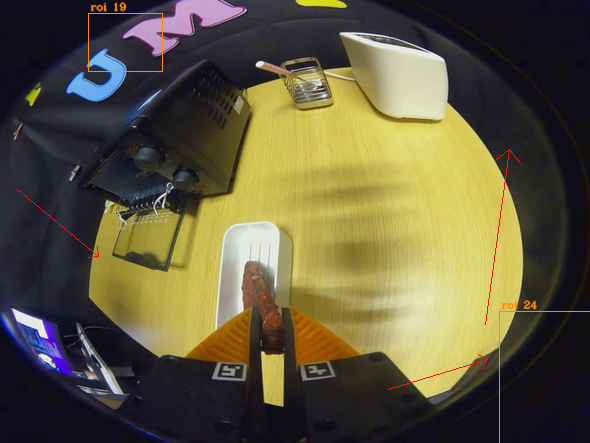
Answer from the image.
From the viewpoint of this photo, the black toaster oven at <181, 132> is 0.194 m away.
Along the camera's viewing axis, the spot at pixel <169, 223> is 0.335 m out.
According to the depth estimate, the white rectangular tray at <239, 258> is 0.235 m from the camera.
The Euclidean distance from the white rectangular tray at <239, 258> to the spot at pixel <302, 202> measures 0.114 m.
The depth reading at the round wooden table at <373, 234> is 0.216 m.
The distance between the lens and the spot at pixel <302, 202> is 0.260 m.
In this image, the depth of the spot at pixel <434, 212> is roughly 0.198 m.
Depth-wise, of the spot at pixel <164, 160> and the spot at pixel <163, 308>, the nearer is the spot at pixel <164, 160>.
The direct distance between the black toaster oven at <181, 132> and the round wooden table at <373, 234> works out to 0.266 m.
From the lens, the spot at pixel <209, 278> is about 0.265 m away.
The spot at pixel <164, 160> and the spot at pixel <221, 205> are 0.129 m apart.
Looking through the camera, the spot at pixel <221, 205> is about 0.306 m away.
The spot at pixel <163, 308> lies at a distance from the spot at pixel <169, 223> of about 0.190 m.
